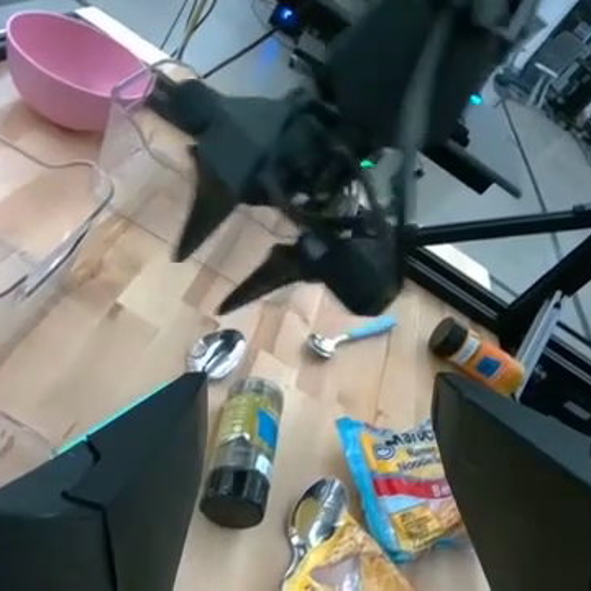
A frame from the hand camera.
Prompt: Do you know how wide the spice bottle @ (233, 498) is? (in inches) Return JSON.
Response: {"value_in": 1.6}

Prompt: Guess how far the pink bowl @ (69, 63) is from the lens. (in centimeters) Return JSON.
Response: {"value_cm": 59.8}

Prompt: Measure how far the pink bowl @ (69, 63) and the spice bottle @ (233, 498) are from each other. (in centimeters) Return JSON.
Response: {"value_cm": 51.6}

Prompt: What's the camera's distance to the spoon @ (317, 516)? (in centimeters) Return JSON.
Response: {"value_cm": 38.5}

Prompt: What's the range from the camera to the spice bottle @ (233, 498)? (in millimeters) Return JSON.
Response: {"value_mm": 338}

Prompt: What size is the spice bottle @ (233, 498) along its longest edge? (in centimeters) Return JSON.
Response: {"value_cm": 10.7}

